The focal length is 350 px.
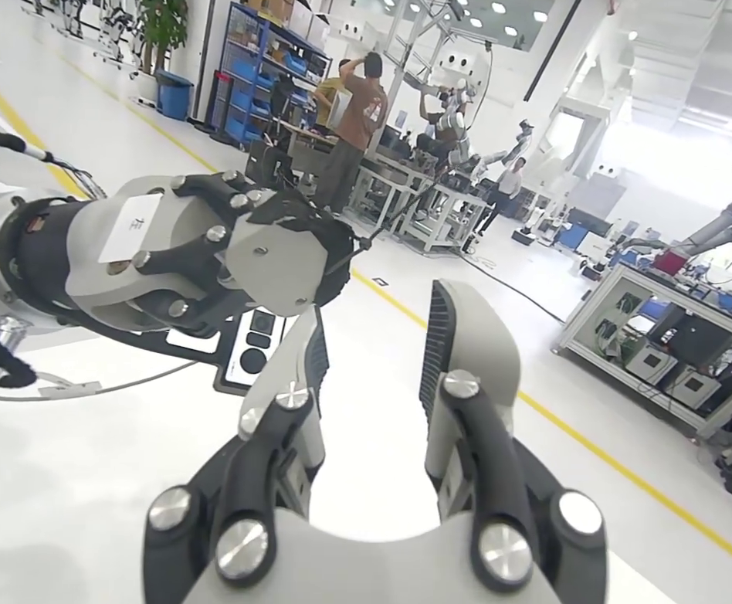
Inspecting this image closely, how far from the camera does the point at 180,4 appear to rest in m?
4.431

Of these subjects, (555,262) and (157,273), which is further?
(555,262)

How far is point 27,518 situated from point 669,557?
7.445ft

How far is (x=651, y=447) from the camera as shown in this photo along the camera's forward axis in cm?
225.2

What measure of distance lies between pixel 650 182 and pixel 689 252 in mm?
3581

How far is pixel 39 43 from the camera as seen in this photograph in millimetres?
4528

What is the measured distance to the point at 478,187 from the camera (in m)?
4.407

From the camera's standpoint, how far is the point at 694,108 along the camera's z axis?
5149 millimetres

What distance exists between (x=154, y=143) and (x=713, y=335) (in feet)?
17.325

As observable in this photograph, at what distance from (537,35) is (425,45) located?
7.650 ft

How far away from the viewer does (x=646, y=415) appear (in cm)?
264.3

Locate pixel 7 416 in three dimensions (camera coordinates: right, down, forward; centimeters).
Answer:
(-37.7, 12.1, 37.3)

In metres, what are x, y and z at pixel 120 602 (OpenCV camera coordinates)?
(-0.201, 0.248, 0.286)

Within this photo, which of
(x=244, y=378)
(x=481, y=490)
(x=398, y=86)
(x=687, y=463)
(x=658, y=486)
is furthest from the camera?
(x=398, y=86)

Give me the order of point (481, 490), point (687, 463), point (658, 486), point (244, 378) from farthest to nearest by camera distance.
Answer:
point (687, 463) → point (658, 486) → point (244, 378) → point (481, 490)

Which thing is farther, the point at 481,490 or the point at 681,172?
the point at 681,172

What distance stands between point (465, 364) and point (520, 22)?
24.296 ft

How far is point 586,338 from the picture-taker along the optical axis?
118.22 inches

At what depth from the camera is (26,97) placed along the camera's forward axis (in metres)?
3.151

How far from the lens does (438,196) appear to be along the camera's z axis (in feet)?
14.070

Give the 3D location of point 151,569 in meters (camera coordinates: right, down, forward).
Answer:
(-0.037, 0.047, 0.061)

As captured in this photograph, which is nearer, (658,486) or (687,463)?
(658,486)

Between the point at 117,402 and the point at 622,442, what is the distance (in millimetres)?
2781
